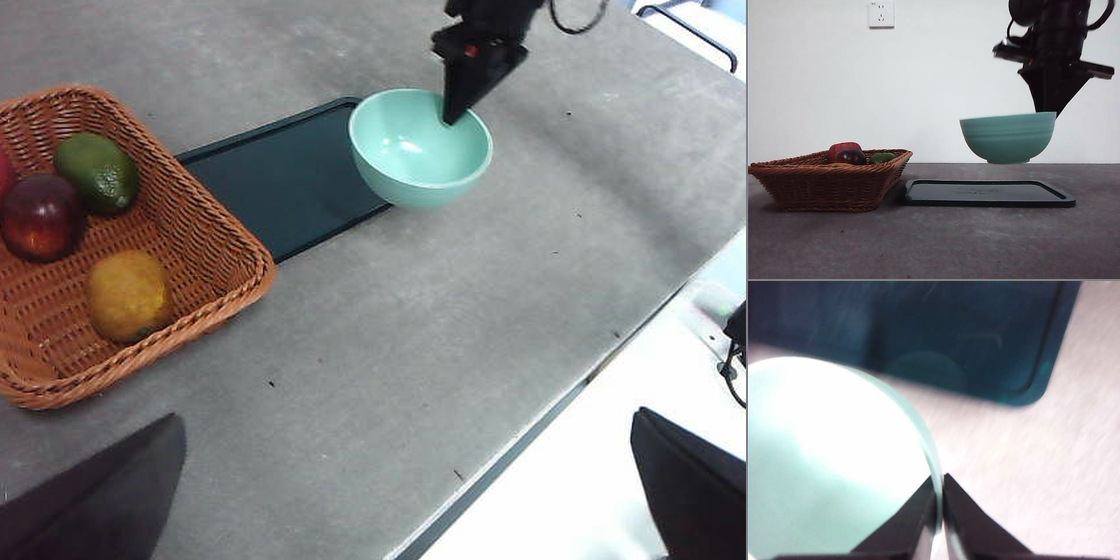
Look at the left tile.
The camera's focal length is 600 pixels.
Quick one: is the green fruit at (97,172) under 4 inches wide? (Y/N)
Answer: Y.
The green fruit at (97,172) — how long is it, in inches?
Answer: Approximately 2.9 inches.
